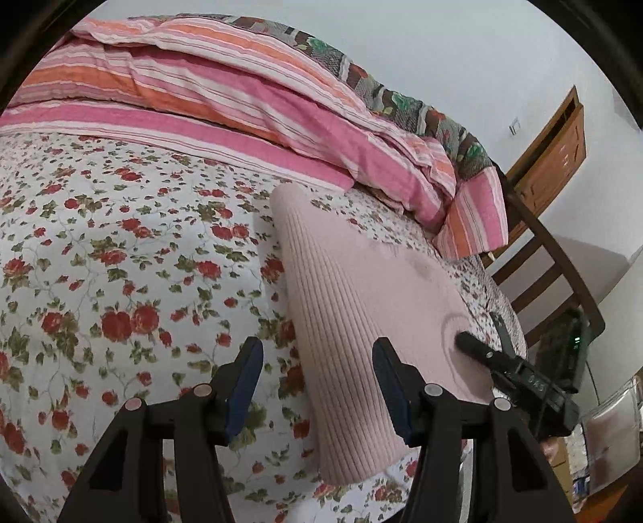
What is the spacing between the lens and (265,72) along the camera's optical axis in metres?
0.304

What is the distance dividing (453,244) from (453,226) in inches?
2.12

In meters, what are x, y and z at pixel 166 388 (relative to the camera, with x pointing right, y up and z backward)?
(-0.091, -0.065, -0.118)

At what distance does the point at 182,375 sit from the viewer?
5.05 inches

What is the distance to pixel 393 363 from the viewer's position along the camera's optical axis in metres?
0.096

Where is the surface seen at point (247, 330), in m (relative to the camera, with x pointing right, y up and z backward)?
(-0.051, -0.037, -0.173)

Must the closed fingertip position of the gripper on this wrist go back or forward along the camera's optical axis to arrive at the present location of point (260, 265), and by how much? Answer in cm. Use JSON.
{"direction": "forward", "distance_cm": 9.7}

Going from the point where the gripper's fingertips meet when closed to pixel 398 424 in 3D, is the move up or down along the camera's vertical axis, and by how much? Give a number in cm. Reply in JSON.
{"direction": "down", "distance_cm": 1.7}

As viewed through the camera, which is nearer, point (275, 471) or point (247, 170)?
point (275, 471)

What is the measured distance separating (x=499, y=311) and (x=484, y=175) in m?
0.380

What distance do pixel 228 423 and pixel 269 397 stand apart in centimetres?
9.4

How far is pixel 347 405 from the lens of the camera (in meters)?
0.132

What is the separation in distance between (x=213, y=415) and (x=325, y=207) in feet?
1.233

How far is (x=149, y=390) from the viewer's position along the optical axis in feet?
0.364

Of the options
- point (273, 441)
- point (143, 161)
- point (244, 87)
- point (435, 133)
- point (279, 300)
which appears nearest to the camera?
point (273, 441)

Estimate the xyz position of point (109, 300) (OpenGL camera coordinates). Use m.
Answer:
(-0.141, -0.014, -0.123)

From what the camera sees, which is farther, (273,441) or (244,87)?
(244,87)

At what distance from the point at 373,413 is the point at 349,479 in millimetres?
45

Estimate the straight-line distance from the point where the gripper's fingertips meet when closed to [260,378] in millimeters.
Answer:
57

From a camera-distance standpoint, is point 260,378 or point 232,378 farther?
point 260,378

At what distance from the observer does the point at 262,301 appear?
0.199 metres

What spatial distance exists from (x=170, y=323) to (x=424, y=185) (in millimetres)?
620

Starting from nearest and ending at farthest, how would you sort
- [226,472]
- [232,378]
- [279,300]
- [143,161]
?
[232,378] → [226,472] → [279,300] → [143,161]

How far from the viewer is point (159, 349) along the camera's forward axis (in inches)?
5.05

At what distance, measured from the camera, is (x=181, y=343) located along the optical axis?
0.457 ft

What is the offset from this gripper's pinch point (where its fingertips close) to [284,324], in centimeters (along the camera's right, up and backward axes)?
(-2.7, 0.0, -6.4)

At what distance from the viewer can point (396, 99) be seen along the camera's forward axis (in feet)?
1.724
